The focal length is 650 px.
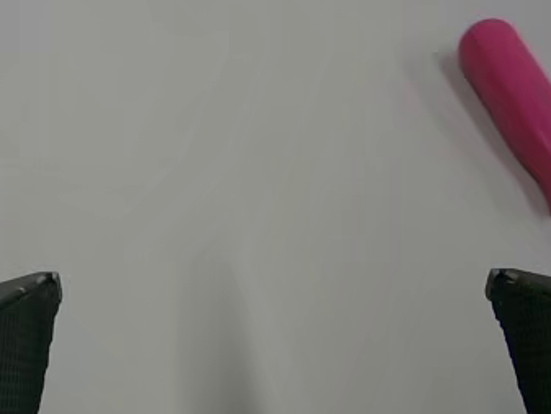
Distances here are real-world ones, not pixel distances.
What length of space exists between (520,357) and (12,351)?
0.232ft

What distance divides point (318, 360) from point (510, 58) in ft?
0.459

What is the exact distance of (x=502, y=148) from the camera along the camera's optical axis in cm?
23.7

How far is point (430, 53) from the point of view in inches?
10.46

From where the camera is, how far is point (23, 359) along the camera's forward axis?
3.25 inches

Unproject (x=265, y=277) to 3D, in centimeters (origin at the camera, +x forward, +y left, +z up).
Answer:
(20.0, 0.4, -2.2)

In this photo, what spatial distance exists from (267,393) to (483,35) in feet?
0.535

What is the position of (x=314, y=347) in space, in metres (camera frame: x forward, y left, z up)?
(0.186, -0.011, -0.041)

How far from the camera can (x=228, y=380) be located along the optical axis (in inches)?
7.09

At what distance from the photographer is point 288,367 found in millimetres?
183

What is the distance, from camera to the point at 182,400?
17.6 cm

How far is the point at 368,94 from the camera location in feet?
0.828

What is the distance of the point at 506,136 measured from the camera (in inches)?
9.45

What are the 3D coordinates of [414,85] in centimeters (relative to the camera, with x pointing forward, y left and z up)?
(25.5, -5.3, 4.7)

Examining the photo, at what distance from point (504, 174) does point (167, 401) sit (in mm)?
139

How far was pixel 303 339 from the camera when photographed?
0.188 metres
